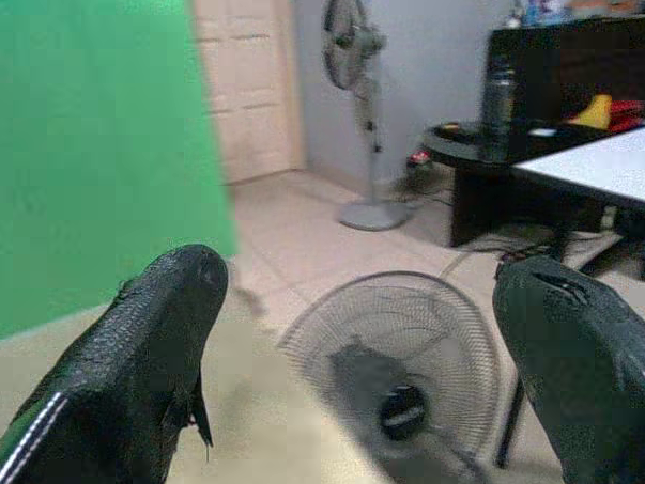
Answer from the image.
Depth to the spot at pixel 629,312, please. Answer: 69 mm.
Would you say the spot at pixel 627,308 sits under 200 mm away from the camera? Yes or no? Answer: Yes.
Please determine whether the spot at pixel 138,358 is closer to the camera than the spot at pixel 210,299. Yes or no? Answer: Yes.
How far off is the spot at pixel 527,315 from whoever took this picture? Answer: 85 mm.
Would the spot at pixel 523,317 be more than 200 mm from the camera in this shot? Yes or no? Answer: No.
